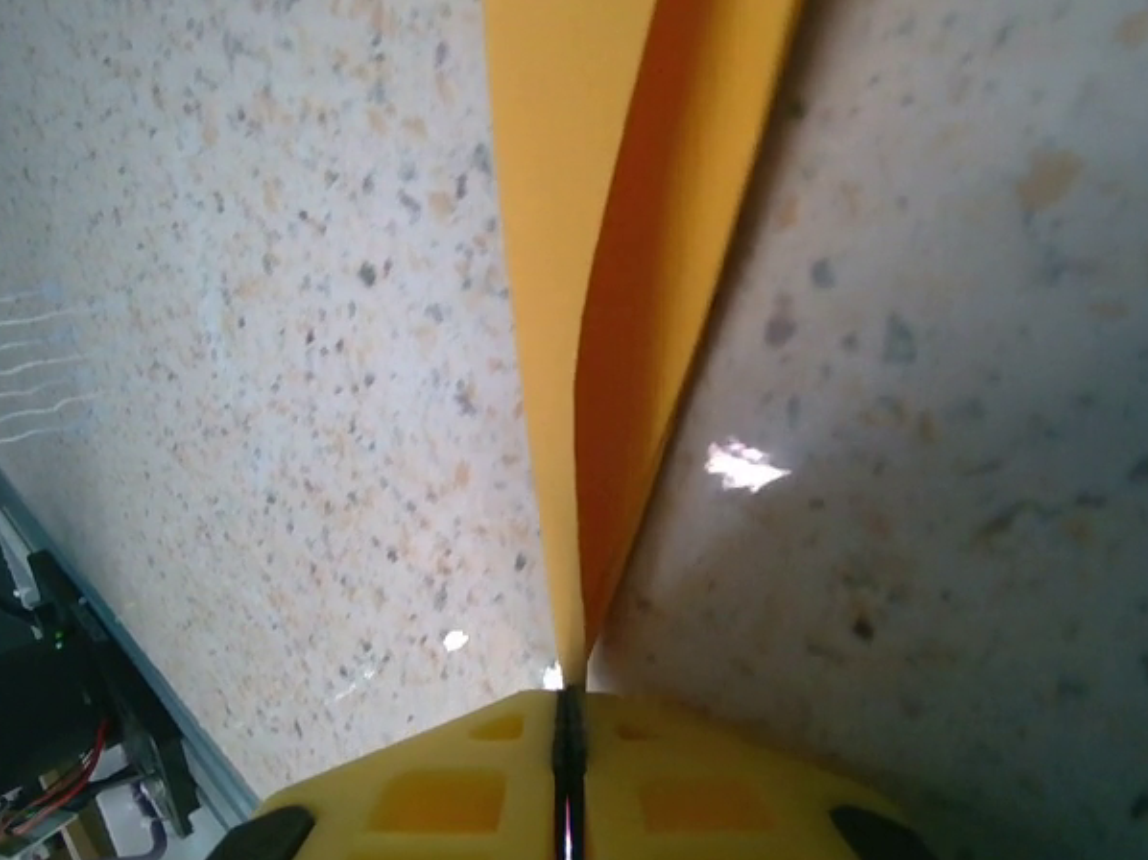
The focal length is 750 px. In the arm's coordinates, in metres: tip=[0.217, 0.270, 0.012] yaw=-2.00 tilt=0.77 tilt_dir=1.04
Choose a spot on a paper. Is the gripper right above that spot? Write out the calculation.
Paper: pixel (603, 269)
Spot straight below the gripper: (601, 703)
Gap right in the image ≈ 0.004 m
Gap up in the image ≈ 0.056 m
Image right, in the arm's axes = (cos(yaw), sin(yaw)) = (cos(-2.00), sin(-2.00)) = (-0.416, -0.909)
Image up, in the arm's axes = (-sin(yaw), cos(yaw)) = (0.909, -0.416)
Move = gap right × image right + gap up × image up = 0.004 × (-0.416, -0.909) + 0.056 × (0.909, -0.416) = (0.049, -0.027) m
Target = tip + move = (0.217, 0.270) + (0.049, -0.027) = (0.266, 0.243) m
Length of the move = √(0.049² + (-0.027)²) = 0.056 m
Lined up (within 0.02 m)? 0.056 ≥ 0.02, so no
